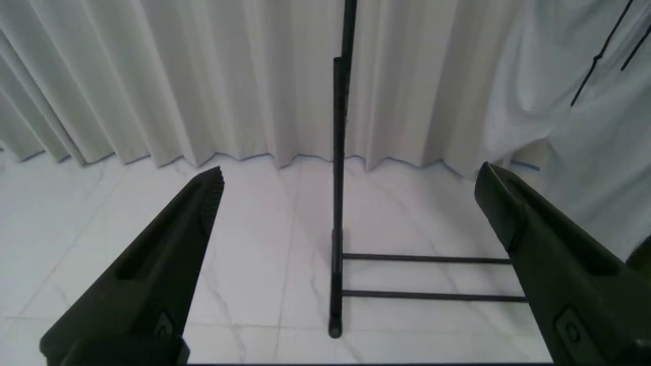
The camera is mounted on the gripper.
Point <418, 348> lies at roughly 0.97m from the camera.
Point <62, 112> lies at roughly 1.38m from the camera.
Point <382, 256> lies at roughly 1.20m from the camera.
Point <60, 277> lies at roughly 1.16m from the camera.
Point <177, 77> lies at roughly 1.30m from the camera.
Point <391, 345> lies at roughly 0.98m from the camera.
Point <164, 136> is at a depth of 1.51m.
